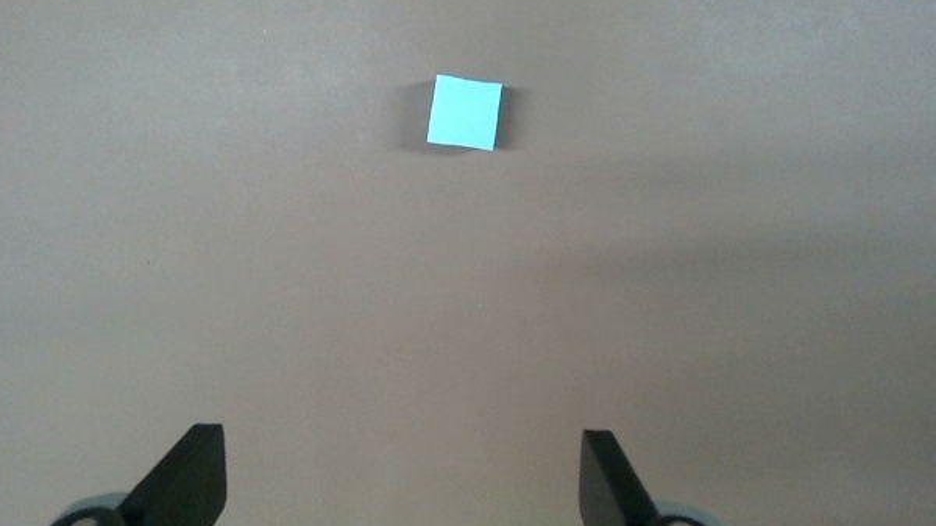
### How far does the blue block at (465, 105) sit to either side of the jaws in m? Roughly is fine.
0.03 to the right

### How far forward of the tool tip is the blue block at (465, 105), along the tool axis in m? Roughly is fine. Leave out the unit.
0.38

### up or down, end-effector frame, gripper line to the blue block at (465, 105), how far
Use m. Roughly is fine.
0.14 up

